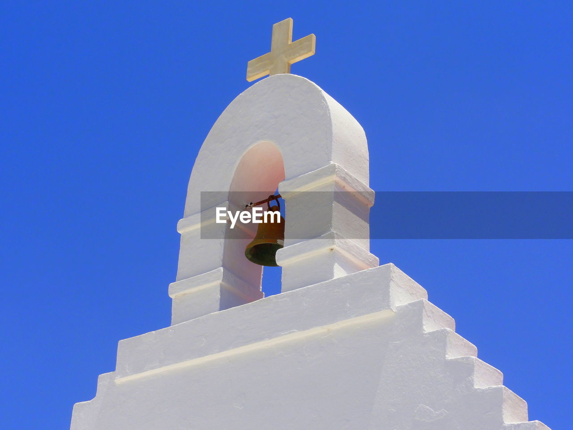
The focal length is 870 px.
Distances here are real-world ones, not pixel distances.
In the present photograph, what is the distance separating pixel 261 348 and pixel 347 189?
104cm

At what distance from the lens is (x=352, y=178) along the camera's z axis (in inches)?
197

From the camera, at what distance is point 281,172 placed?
18.7ft

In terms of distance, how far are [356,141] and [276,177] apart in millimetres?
682

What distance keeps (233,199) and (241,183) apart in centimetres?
13

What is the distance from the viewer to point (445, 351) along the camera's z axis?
3918 mm

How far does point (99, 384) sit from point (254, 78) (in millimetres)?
2229

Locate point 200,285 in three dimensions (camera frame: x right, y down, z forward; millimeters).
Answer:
(-518, 426, 5277)

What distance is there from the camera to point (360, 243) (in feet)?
16.2

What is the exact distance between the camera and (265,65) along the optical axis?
5.85 metres

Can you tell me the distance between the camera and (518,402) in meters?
3.74

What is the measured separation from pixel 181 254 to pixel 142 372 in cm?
84

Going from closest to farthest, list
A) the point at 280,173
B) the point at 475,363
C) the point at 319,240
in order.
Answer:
the point at 475,363
the point at 319,240
the point at 280,173

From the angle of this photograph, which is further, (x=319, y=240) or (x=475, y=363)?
(x=319, y=240)

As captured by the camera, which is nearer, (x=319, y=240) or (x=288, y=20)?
(x=319, y=240)

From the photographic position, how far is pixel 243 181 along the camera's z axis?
5.56 m

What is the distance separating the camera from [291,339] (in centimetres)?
452

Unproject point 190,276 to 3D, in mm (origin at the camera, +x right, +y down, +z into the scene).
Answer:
(-600, 380, 5434)

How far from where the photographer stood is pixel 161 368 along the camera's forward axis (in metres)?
5.02

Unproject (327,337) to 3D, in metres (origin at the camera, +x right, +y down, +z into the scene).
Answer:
(0.21, 0.61, 4.39)

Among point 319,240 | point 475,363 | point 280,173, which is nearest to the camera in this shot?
point 475,363

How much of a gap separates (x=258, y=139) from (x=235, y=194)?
0.37 m
